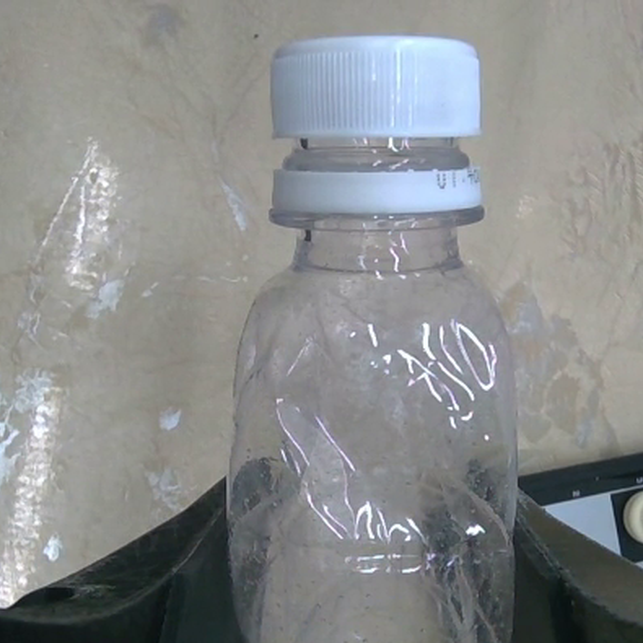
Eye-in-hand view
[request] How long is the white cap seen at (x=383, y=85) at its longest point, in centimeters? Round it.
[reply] Taking its longest dimension, the white cap seen at (x=383, y=85) measures about 3 cm.
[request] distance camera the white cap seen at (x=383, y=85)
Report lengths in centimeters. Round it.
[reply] The white cap seen at (x=383, y=85) appears at a camera distance of 8 cm.
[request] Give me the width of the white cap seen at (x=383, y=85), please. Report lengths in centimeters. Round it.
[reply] The physical width of the white cap seen at (x=383, y=85) comes out to 1 cm.
